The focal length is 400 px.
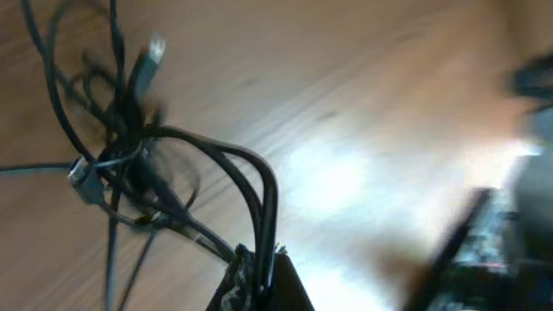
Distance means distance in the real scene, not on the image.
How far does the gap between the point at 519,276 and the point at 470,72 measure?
33.3 cm

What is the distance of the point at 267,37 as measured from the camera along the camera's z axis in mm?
395

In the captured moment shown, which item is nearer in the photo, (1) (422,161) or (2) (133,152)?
(2) (133,152)

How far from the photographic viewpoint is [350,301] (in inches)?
19.12

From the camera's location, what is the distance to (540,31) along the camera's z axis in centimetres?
80.6

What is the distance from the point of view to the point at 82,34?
28.5cm

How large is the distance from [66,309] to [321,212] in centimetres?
26.4

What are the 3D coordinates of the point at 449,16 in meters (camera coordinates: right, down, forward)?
(0.278, -0.224, 0.630)

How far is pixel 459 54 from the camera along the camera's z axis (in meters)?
0.65

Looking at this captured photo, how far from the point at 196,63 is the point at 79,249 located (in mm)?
175

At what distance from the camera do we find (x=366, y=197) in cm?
50.1

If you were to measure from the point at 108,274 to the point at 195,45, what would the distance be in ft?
0.65

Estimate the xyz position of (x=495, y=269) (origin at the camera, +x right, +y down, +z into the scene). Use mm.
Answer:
(310, 161, 573)

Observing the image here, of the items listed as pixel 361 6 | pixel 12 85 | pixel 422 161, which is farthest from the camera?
pixel 422 161

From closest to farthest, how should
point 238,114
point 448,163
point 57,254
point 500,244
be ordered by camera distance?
point 57,254 < point 238,114 < point 448,163 < point 500,244

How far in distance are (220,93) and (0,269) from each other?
211 millimetres

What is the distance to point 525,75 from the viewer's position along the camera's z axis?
0.28 m

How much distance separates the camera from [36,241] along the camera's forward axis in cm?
27.1

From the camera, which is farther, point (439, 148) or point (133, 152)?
point (439, 148)

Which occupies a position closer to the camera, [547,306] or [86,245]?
[86,245]

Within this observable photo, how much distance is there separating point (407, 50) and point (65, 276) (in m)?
0.49

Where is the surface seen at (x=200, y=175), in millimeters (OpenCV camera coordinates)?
(-67, 17, 351)

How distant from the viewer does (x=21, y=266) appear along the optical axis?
0.27 meters
